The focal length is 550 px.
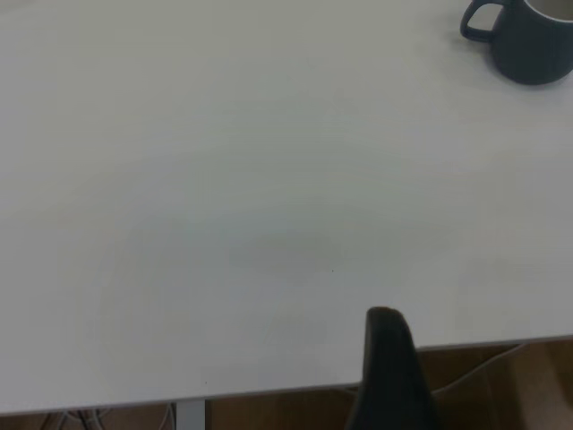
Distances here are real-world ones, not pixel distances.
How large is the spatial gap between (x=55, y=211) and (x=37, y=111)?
0.120 metres

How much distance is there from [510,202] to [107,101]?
1.349 ft

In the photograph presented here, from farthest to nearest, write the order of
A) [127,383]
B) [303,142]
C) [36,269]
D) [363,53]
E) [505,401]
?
1. [505,401]
2. [363,53]
3. [303,142]
4. [36,269]
5. [127,383]

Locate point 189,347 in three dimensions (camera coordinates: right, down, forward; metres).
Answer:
(-0.087, 0.106, 0.462)

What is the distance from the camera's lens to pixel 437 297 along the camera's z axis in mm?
477

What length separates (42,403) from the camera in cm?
44.6

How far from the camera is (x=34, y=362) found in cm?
45.9

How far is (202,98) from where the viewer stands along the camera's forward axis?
1.871 ft

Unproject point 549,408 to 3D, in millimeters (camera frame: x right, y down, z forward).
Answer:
(485, 355, 1048)

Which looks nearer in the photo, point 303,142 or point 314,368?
point 314,368

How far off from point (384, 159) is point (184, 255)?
0.696 feet

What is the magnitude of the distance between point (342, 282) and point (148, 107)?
270 millimetres

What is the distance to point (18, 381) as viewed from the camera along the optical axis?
0.453 meters

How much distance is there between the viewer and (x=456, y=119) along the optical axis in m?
0.556

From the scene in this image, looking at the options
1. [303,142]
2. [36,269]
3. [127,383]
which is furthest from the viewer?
[303,142]

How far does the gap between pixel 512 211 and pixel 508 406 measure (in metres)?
0.682

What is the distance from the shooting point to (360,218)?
510 millimetres

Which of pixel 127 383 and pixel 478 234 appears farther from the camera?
pixel 478 234

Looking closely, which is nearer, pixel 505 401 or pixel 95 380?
pixel 95 380

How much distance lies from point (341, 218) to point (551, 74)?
0.852 feet

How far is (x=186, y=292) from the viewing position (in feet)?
1.582

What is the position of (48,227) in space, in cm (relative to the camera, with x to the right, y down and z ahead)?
(-22.5, 0.5, 51.0)

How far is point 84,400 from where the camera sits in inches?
17.58
